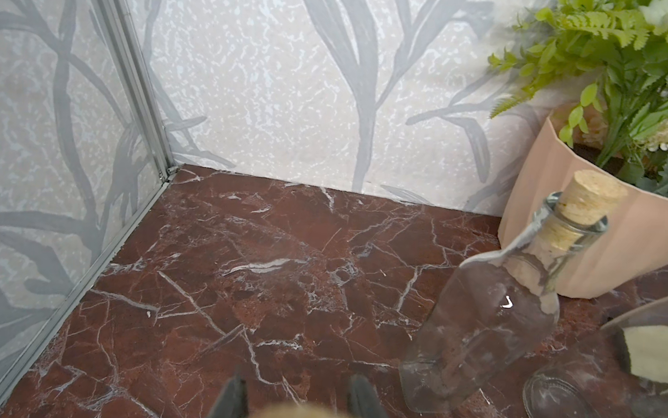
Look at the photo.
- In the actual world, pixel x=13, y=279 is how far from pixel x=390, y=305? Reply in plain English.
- Between pixel x=13, y=279 and pixel x=390, y=305, the distance is 48.5 centimeters.
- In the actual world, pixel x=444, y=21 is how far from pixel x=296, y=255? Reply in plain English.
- Between pixel x=444, y=21 and pixel x=296, y=255, the distance is 35.4 centimeters.
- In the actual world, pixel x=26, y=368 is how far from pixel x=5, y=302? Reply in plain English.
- Between pixel x=26, y=368 and pixel x=5, y=302, the distance is 8.7 centimeters.
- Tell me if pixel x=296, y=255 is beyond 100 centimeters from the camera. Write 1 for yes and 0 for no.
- 0
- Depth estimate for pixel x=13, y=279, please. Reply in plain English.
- In this image, the depth of pixel x=13, y=279 is roughly 33.7 centimeters.
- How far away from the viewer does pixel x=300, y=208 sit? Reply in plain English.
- The camera sees pixel x=300, y=208 at a depth of 52.9 centimeters.
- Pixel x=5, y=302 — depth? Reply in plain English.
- From the lens, pixel x=5, y=302 is about 32.9 centimeters away.
